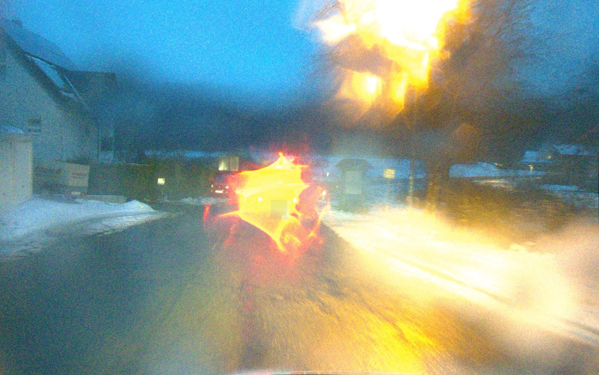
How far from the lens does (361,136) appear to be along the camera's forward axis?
838 inches

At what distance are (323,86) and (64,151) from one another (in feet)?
63.1

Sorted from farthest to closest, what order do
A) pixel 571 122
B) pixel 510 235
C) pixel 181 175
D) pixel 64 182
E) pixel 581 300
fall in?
pixel 181 175
pixel 64 182
pixel 571 122
pixel 510 235
pixel 581 300

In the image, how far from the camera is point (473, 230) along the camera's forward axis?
43.4 feet

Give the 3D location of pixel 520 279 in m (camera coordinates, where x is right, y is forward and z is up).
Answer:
(3.33, 7.77, -1.39)

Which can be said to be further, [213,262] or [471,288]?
[213,262]

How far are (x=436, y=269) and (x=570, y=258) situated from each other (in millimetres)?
2444

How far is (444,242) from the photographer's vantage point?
12.1m

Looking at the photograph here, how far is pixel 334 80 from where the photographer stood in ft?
57.4

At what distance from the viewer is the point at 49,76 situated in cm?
3139

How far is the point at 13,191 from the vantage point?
1621 cm

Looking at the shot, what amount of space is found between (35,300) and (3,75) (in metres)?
29.4

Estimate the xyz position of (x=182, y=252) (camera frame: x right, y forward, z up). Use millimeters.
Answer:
(-2736, 11315, -1451)

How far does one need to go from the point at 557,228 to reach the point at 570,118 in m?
4.98

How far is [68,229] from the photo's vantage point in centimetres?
1499

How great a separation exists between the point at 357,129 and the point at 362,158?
698 cm

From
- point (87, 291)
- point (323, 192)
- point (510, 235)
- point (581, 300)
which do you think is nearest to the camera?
point (581, 300)

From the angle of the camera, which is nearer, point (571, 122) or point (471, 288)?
point (471, 288)

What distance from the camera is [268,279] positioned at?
8.30 meters

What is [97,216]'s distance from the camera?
18.5 meters

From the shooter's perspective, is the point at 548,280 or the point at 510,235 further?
the point at 510,235

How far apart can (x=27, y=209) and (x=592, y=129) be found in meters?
18.9

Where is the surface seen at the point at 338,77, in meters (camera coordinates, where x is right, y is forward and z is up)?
(1.17, 17.47, 3.55)
